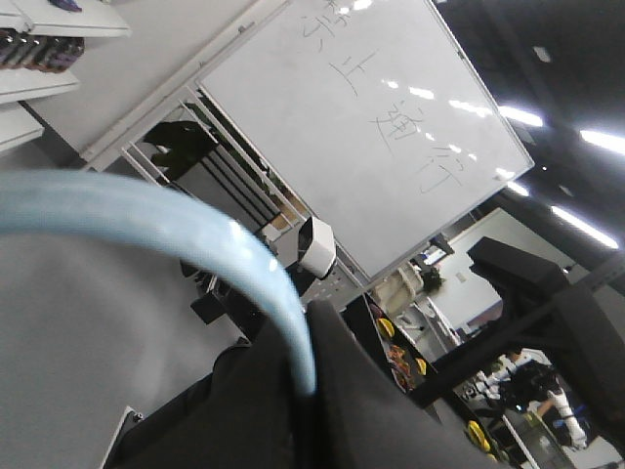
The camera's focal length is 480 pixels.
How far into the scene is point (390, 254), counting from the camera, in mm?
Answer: Around 2231 millimetres.
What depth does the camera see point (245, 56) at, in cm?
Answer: It's roughly 188.4 centimetres from the lens.
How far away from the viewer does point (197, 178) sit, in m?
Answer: Roughly 2.018 metres from the viewpoint.
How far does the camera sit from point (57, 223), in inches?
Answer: It's 2.5 inches away.
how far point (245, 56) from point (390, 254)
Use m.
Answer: Close to 1.076 metres.
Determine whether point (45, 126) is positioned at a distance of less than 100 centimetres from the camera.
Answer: no
